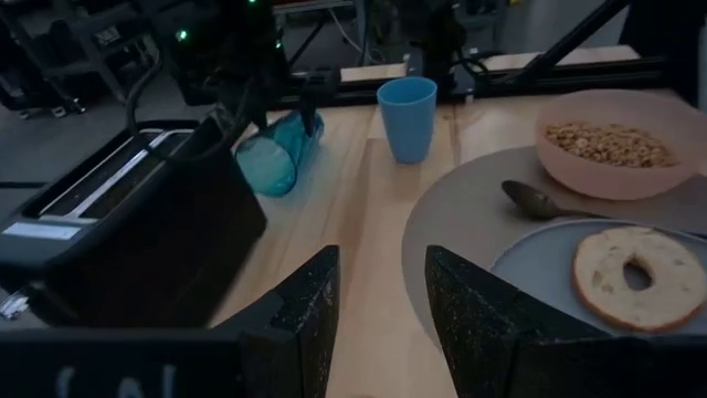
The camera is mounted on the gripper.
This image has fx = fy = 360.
### Is the gap between the fingertips and the fallen teal tumbler at (x=280, y=154) smaller than 100 centimeters?
Yes.

